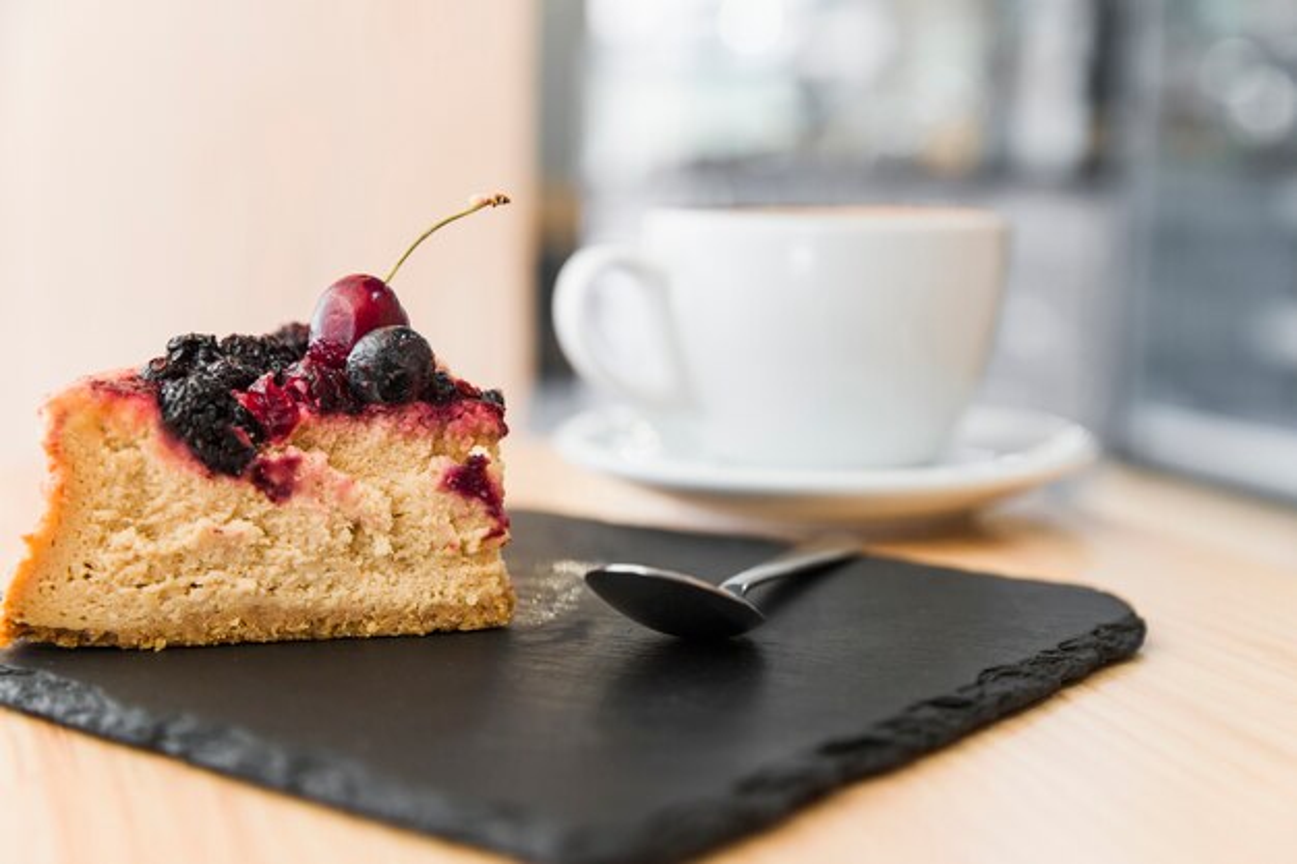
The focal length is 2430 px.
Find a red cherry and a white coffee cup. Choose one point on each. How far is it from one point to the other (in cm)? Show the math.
Red cherry: pixel (353, 313), depth ~ 51.0 cm
White coffee cup: pixel (794, 328), depth ~ 64.1 cm
Offset across the image ~ 10.0 cm
Depth offset = 64.1 - 51.0 = 13.1 cm
Straight-line distance = sqrt(offset across the image**2 + depth offset**2) = sqrt(10.0**2 + 13.1**2) = 16.5 cm
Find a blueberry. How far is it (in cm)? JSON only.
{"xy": [390, 365], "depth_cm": 50.2}
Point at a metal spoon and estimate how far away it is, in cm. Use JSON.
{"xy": [705, 597], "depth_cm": 47.9}
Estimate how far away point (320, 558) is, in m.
0.508
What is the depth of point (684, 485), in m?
0.616
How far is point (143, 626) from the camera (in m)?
0.491
